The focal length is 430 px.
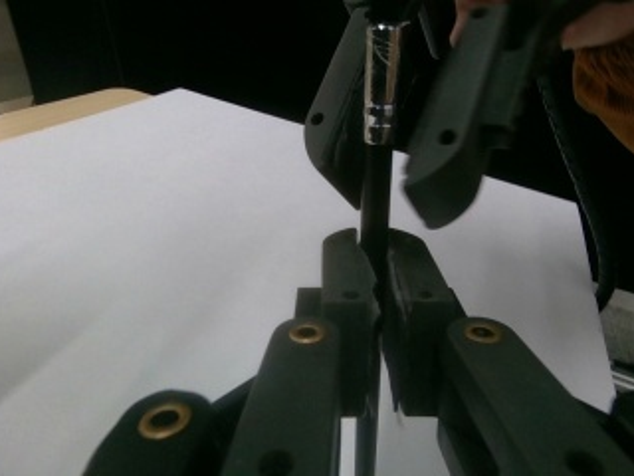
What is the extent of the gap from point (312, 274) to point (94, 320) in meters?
0.13

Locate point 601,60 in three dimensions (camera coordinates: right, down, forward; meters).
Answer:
(0.125, -0.078, 0.183)

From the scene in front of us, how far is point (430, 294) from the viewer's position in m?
0.08

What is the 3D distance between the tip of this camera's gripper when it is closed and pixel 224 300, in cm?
16.0

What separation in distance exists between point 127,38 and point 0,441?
51.07 inches

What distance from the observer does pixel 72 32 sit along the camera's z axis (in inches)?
46.08

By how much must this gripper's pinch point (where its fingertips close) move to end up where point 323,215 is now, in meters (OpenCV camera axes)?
(-0.008, -0.025, 0.239)

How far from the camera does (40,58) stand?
1.14 m

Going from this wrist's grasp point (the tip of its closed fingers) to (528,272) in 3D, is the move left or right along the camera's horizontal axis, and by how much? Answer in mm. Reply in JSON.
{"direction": "right", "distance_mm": 150}

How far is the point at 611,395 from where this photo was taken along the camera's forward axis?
0.23m

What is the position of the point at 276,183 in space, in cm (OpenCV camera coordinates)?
(-3.6, -4.9, 38.5)

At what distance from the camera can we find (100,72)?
1286 millimetres

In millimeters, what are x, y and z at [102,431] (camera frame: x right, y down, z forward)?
(-89, 80, 179)

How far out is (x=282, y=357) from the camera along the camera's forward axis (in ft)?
0.21

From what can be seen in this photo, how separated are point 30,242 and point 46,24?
1.13m

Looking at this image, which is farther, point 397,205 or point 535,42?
point 397,205

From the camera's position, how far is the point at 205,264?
277 millimetres

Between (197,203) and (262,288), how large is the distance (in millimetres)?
109

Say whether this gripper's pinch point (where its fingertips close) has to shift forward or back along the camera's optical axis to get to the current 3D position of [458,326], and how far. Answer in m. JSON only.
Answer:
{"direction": "back", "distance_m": 0.041}

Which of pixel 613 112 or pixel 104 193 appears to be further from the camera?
pixel 104 193

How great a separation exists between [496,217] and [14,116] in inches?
20.00

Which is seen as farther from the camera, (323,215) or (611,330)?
(611,330)

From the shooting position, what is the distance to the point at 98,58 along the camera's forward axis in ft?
4.13

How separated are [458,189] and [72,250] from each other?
0.852 ft

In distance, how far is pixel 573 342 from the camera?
268 mm

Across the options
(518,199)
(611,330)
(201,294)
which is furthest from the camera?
(611,330)

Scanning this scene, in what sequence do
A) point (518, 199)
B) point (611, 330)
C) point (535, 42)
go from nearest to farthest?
point (535, 42) < point (518, 199) < point (611, 330)
